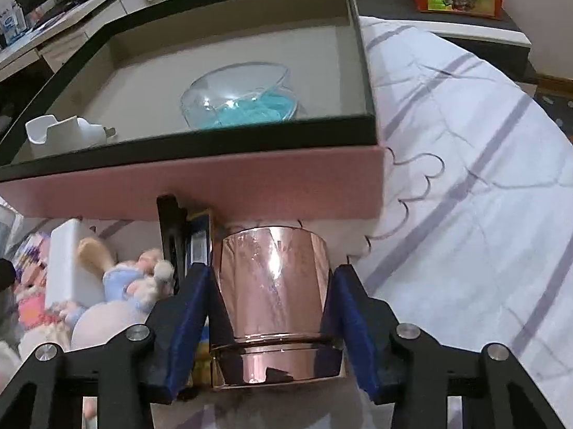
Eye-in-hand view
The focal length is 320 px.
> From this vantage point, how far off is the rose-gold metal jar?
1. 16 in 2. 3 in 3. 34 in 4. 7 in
2.
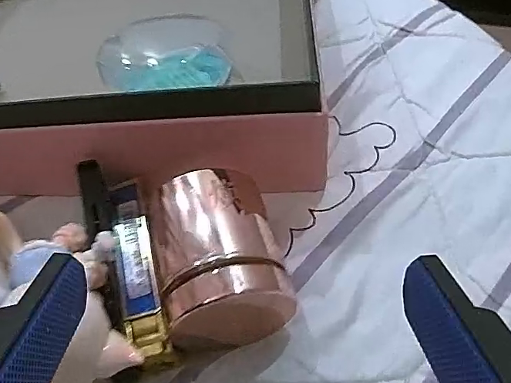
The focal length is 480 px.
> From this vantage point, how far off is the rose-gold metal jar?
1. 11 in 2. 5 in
2.
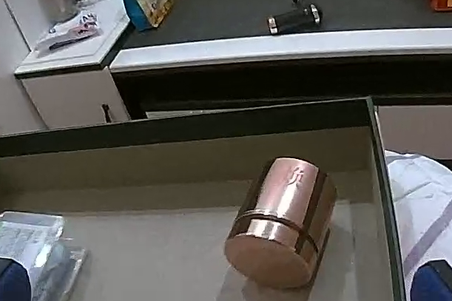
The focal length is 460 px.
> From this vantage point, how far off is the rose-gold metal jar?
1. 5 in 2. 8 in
2.
